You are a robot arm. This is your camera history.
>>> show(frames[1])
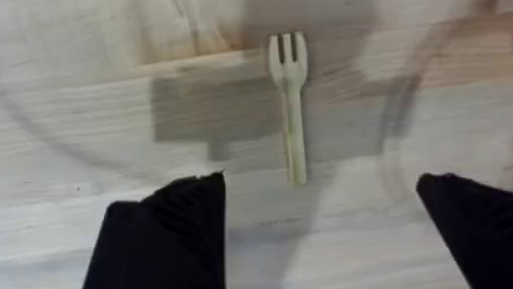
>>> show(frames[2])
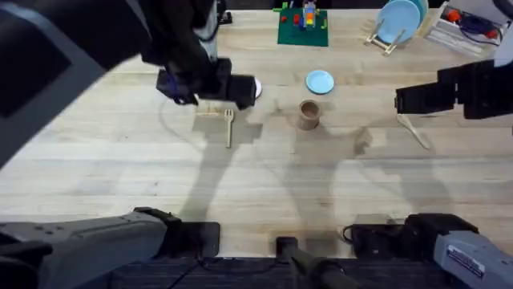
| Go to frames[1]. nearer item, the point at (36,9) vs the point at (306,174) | The point at (36,9) |
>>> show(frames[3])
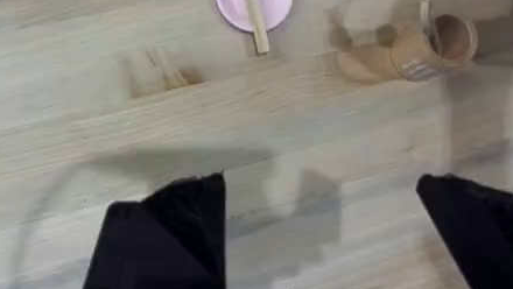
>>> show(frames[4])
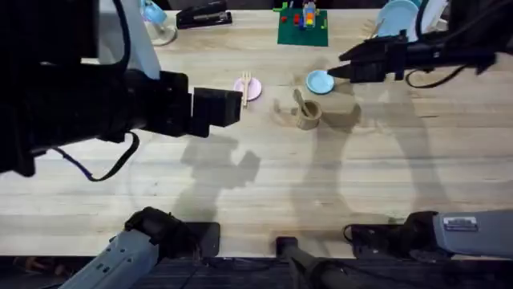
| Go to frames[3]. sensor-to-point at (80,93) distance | 39.9 cm |
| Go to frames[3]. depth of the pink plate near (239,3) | 43.5 cm |
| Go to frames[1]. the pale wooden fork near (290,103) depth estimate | 30.0 cm |
